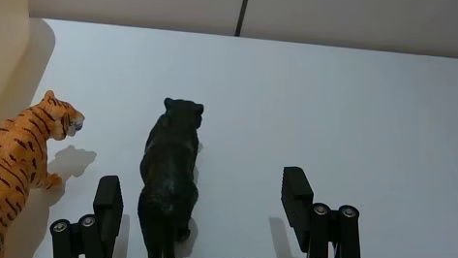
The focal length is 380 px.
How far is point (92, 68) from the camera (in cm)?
28.3
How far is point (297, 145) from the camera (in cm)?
25.9
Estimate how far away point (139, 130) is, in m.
0.249
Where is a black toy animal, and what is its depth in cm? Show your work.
Position in the image: (168, 196)
Opposite edges: (144, 183), (195, 186)
Apparent span = sqrt((195 - 144)**2 + (186 - 183)**2) = 51 px
Actual span ~ 2.2 cm
Depth = focal length * actual span / apparent span = 380 * 2.2 / 51 = 16.4 cm
